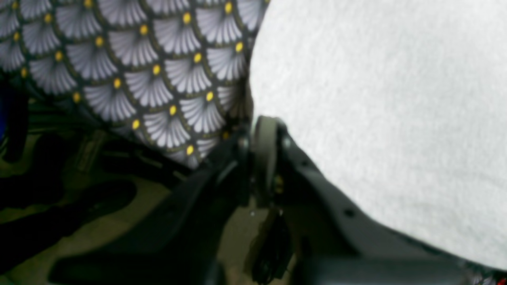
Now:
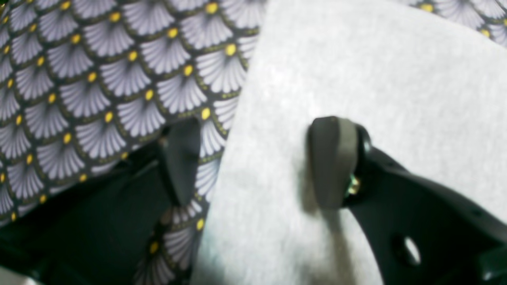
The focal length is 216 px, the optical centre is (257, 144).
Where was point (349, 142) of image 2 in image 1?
moved
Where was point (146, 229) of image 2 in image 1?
on the gripper
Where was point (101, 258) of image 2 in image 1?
on the gripper
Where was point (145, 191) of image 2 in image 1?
on the gripper
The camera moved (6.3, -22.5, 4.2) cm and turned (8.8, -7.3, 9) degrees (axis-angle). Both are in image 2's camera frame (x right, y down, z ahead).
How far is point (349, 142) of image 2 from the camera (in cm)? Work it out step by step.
Match in image 1: it moved, so can't triangulate
Depth: about 7.8 cm
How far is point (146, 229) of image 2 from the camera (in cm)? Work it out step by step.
Match in image 1: it moves with the camera, so can't triangulate
Depth: about 7.6 cm
